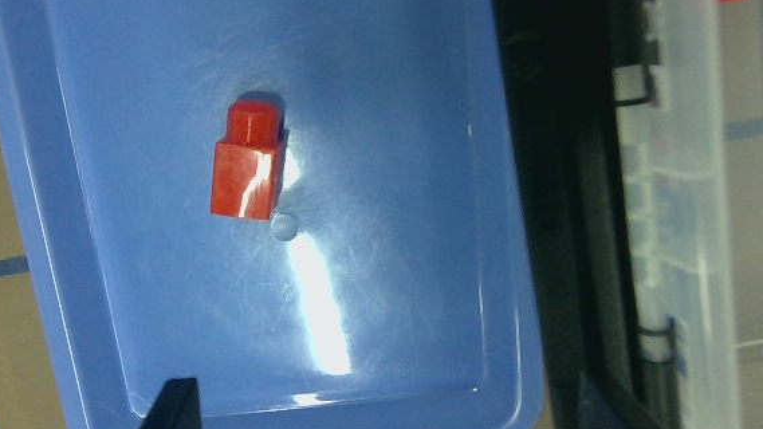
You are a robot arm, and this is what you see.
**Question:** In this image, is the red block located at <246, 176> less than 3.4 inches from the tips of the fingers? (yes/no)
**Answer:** No.

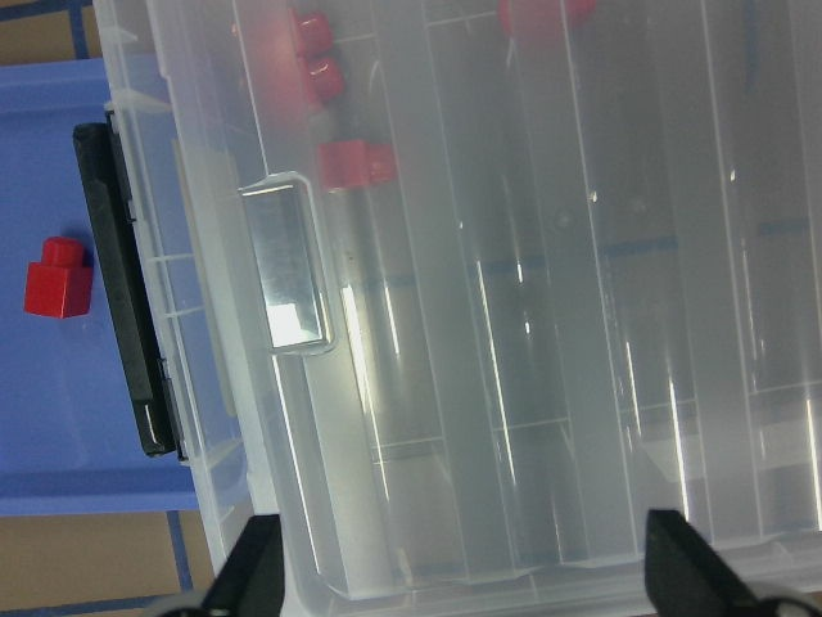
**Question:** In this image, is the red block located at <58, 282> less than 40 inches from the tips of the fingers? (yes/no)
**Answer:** Yes.

